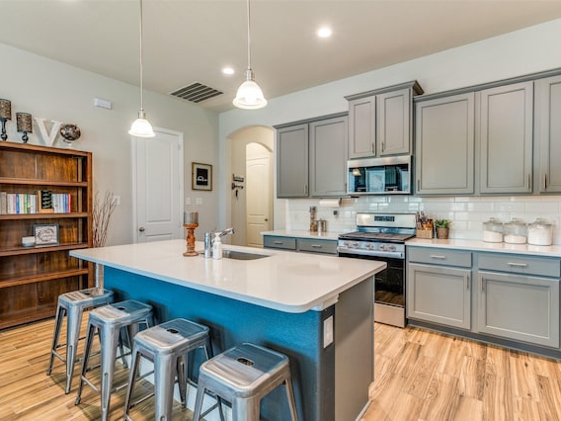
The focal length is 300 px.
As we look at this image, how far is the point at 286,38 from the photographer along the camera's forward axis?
9.93ft

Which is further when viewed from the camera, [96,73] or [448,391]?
[96,73]

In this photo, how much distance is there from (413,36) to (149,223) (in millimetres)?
4071

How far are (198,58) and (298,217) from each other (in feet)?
8.11

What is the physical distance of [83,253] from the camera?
7.78 ft

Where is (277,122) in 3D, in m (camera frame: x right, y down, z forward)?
(-0.05, -1.39, 4.72)

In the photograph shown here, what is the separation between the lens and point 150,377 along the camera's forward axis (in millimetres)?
2270

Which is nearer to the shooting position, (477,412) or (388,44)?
(477,412)

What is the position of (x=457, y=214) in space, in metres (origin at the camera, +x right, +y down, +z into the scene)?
(1.93, 0.05, 3.23)

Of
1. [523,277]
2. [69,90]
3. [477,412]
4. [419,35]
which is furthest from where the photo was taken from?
[69,90]

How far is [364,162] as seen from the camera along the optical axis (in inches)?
137

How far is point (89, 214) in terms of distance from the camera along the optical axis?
11.8 ft

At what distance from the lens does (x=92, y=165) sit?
3.82 m

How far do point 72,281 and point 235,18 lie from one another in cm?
351

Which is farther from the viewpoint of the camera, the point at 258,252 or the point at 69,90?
the point at 69,90

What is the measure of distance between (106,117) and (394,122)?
361cm

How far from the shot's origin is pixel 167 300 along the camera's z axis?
2.11 m

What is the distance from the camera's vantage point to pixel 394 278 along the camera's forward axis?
308 cm

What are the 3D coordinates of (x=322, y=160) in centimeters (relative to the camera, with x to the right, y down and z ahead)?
(56, -66, 396)

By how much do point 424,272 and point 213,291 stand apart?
228cm

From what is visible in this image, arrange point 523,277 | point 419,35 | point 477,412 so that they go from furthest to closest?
point 419,35 → point 523,277 → point 477,412

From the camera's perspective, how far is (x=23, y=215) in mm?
3158

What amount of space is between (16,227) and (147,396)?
266 cm
